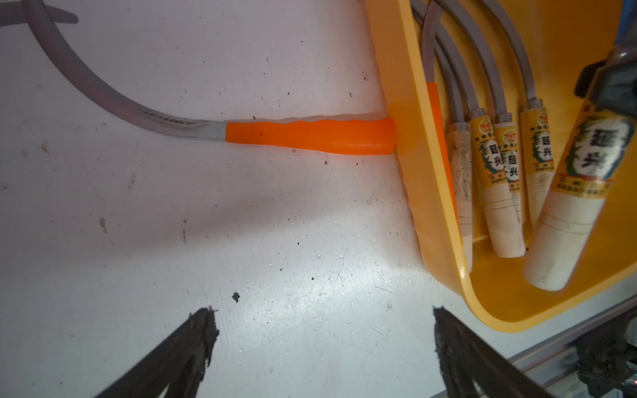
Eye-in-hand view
If the held sickle near x=579, y=192 is going to bump into the orange sickle near x=310, y=137 by moving sideways, it has to move which way in the picture, left or right?
=> left
Starting at the orange sickle near x=310, y=137 in the picture, which direction, right or left, leads horizontally to the held sickle near x=579, y=192?
=> right
